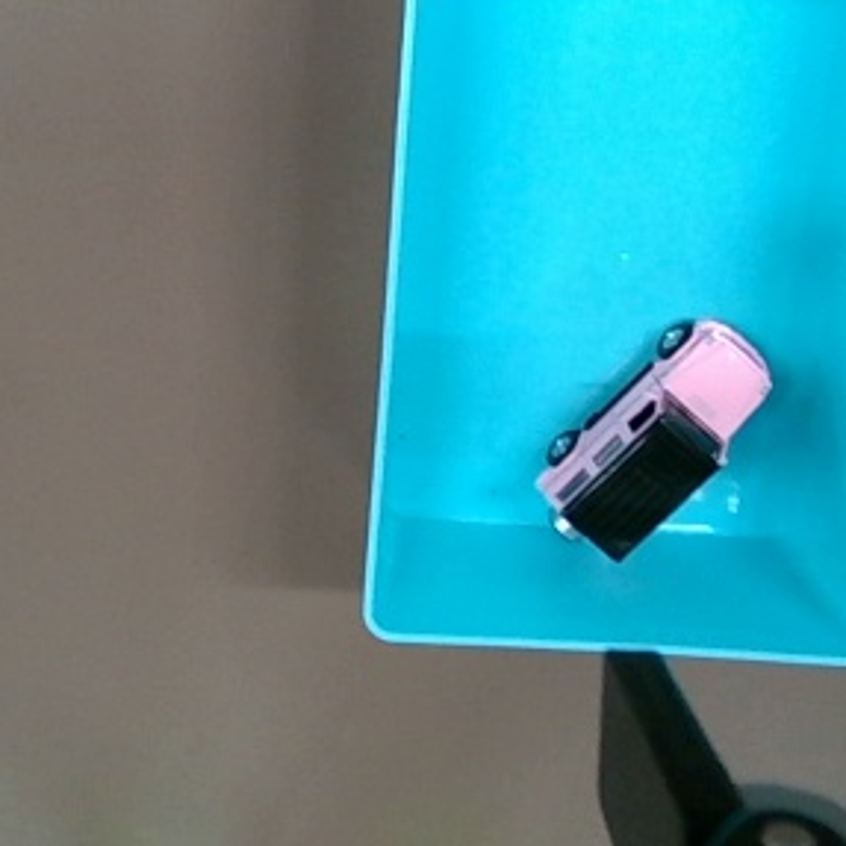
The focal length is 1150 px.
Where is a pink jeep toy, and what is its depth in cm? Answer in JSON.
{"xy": [655, 437], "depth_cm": 53.4}
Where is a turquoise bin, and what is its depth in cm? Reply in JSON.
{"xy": [673, 137], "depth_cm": 55.1}
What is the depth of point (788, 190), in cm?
55.7
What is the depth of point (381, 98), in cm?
55.0
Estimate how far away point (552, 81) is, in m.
0.545
